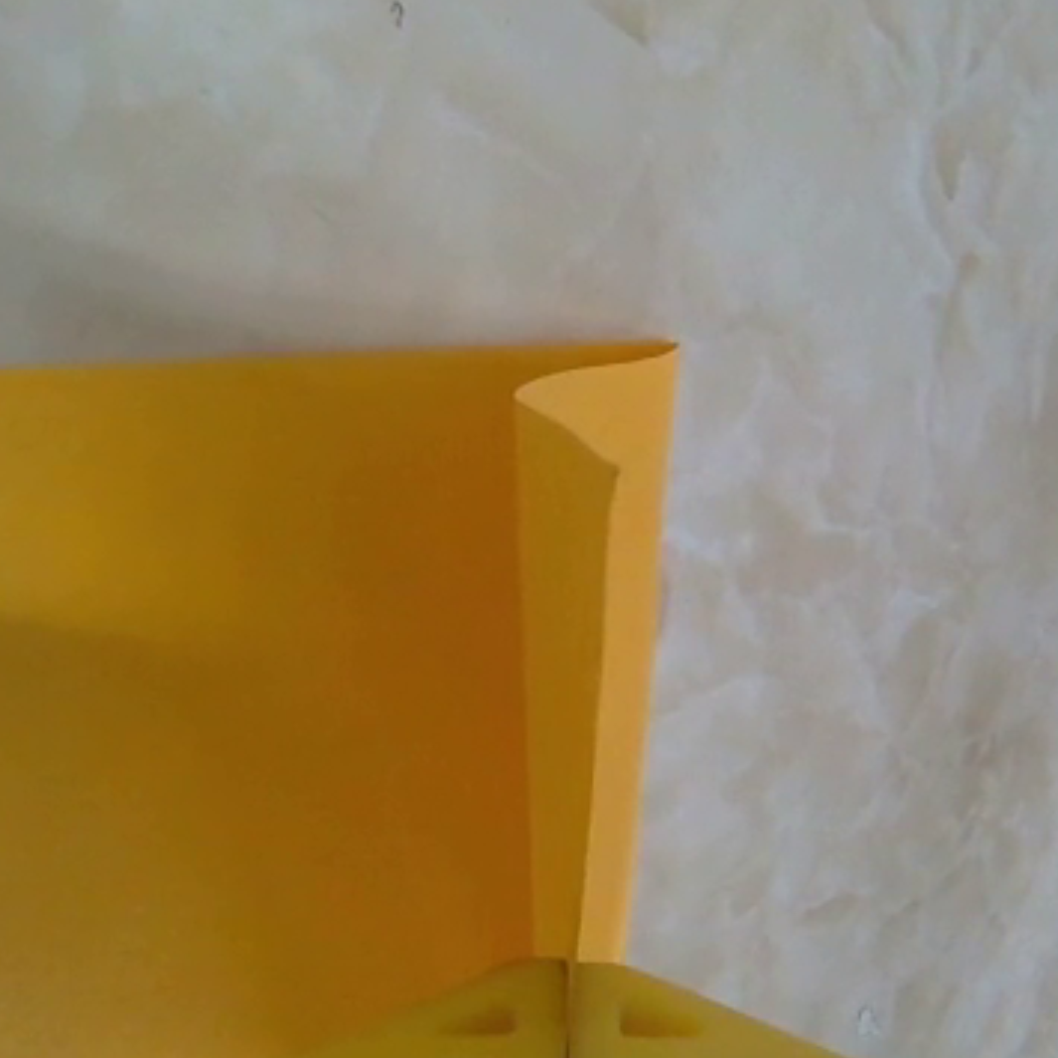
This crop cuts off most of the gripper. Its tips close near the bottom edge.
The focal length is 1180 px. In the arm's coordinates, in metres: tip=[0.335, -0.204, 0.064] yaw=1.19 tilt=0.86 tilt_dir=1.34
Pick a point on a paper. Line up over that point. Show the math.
Paper: at (290, 630)
Where the gripper would land: (233, 821)
Gap right in the picture ≈ 0.009 m
Gap up in the picture ≈ 0.019 m
Picture right, in the arm's axes = (cos(yaw), sin(yaw)) = (cos(1.19), sin(1.19)) = (0.372, 0.928)
Picture up, in the arm's axes = (-sin(yaw), cos(yaw)) = (-0.928, 0.372)
Move = gap right · picture right + gap up · picture up = 0.009 · (0.372, 0.928) + 0.019 · (-0.928, 0.372) = (-0.014, 0.015) m
New position = tip + move = (0.335, -0.204) + (-0.014, 0.015) = (0.321, -0.189) m
Length of the move = √((-0.014)² + 0.015²) = 0.021 m
Lined up to begin with (within 0.02 m)? 0.021 ≥ 0.02, so no
